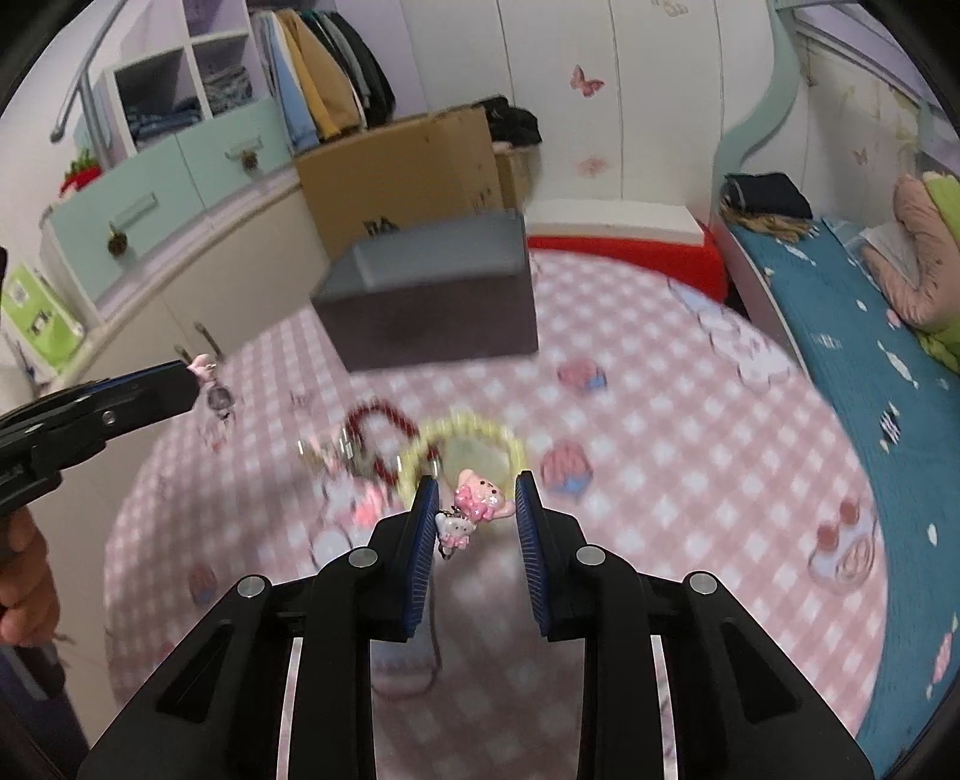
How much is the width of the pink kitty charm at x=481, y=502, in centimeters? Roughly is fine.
2
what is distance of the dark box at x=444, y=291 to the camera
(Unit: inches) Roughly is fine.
8
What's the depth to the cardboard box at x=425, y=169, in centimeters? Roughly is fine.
71
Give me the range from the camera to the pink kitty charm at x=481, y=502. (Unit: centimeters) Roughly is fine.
13
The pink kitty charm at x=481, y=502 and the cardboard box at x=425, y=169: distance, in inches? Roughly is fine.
32
